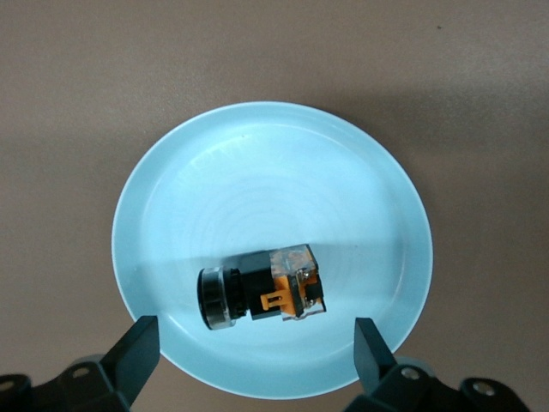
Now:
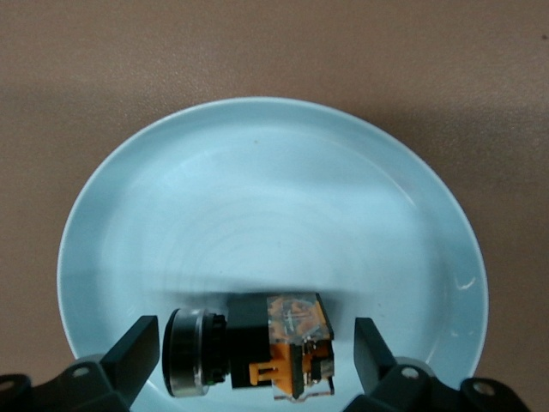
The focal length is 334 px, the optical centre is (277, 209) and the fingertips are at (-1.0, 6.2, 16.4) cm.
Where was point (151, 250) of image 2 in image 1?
[177, 230]
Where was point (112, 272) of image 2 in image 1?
[151, 252]
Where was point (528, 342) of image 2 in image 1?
[476, 260]
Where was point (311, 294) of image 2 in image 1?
[302, 245]
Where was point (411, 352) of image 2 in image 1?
[385, 281]
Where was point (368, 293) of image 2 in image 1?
[345, 238]
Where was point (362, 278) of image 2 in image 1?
[339, 228]
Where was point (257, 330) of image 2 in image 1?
[263, 271]
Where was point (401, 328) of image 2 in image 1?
[374, 262]
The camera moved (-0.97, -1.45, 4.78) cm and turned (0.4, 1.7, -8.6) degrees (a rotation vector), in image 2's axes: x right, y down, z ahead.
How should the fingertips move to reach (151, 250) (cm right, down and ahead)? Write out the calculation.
Same point in image 1: (177, 230)
Lens distortion: small
With the camera's turn undone = (177, 230) rotated by (-0.4, -1.7, 8.6) degrees = (164, 216)
Disparity in y = 216 - 250 = -34 px
Pixels from centre = 216 - 209 = 7 px
Depth = (focal length * move down - pixels from centre * move ahead) / disparity = (334 * (-1.45) - 7 * 4.78) / (-34) = (-484.3 - 33.46) / (-34) = -517.76 / (-34) = 15.2 cm
Right of the camera = (x - centre x) * depth / focal length = (151 - 277) * 15.2 / 334 = -5.7 cm
Down from the camera = (y - centre y) * depth / focal length = (250 - 209) * 15.2 / 334 = 1.9 cm
Offset = (right, down, depth) - fingertips = (-5.7, 1.9, 15.2) - (-1.0, 6.2, 16.4) = (-4.7, -4.3, -1.2) cm
Would closing now pinch that exact spot? no
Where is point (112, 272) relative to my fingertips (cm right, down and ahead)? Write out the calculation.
Same point in image 1: (151, 252)
Lens distortion: small
With the camera's turn undone = (151, 252) rotated by (-0.4, -1.7, 8.6) degrees = (134, 235)
Disparity in y = 235 - 272 = -37 px
Pixels from centre = 235 - 209 = 26 px
Depth = (focal length * move down - pixels from centre * move ahead) / disparity = (334 * (-1.45) - 26 * 4.78) / (-37) = (-484.3 - 124.28) / (-37) = -608.58 / (-37) = 16.4 cm
Right of the camera = (x - centre x) * depth / focal length = (112 - 277) * 16.4 / 334 = -8.1 cm
Down from the camera = (y - centre y) * depth / focal length = (272 - 209) * 16.4 / 334 = 3.1 cm
Offset = (right, down, depth) - fingertips = (-8.1, 3.1, 16.4) - (-1.0, 6.2, 16.4) = (-7.1, -3.1, 0.0) cm
Would closing now pinch that exact spot? no
